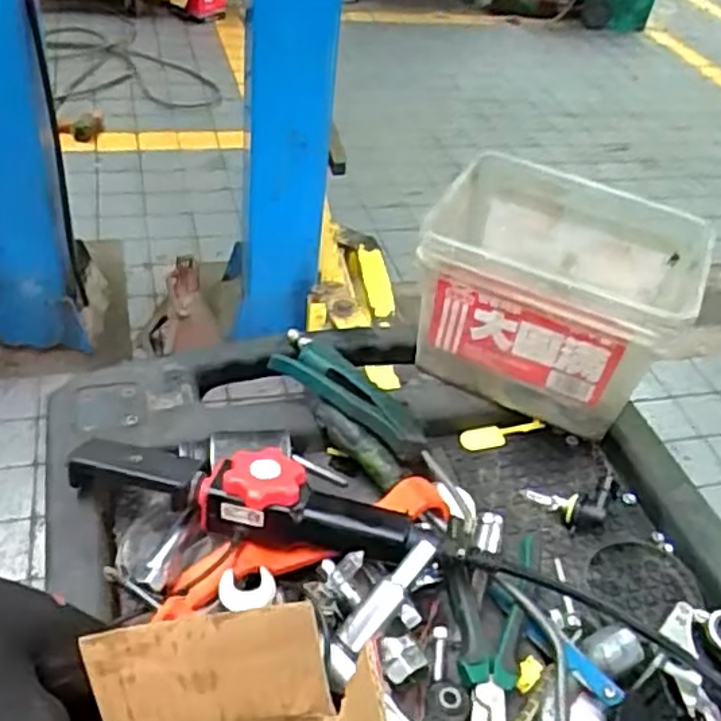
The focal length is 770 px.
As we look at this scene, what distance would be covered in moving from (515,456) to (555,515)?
65mm

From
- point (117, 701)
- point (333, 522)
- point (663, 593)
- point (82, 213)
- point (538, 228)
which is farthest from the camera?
point (82, 213)

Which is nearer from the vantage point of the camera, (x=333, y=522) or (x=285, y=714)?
(x=285, y=714)

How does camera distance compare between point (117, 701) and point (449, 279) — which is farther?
point (449, 279)

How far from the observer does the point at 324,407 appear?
22.87 inches

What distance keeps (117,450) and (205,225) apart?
2.24 meters

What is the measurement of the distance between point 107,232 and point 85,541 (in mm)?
2403

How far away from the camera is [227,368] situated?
647 mm

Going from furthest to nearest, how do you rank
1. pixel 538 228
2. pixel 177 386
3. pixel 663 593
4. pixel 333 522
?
pixel 538 228 > pixel 177 386 > pixel 663 593 > pixel 333 522

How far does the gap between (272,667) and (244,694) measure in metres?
0.02

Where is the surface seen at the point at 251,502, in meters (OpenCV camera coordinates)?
(-0.068, 0.088, 0.475)

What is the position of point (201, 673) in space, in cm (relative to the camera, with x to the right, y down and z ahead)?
(-6.4, 12.6, 30.5)

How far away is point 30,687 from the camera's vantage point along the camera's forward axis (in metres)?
0.28

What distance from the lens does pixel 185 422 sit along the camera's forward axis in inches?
22.60

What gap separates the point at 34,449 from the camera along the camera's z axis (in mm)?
1798

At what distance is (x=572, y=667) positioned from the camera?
0.47 m

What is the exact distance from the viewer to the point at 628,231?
654 millimetres

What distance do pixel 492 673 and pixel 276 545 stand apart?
15.4cm

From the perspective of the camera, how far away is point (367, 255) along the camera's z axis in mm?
2323

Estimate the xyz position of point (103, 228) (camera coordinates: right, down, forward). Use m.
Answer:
(-0.912, -0.467, 2.739)

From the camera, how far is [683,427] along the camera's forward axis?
2.10 m

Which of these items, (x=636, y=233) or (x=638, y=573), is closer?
(x=638, y=573)

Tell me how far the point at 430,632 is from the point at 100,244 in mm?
2157
